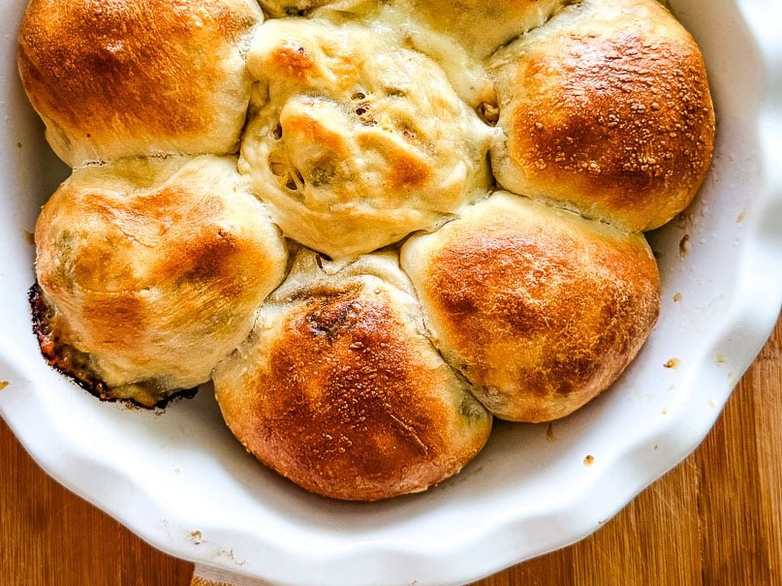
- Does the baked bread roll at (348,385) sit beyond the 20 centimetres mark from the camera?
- yep
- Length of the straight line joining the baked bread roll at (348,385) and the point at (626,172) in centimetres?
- 11 centimetres
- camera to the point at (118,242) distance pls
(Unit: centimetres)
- 46 centimetres
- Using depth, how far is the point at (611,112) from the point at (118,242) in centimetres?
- 16 centimetres
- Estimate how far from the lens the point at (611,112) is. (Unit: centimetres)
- 46 centimetres
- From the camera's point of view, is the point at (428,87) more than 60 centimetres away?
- nope
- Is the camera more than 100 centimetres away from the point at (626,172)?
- nope
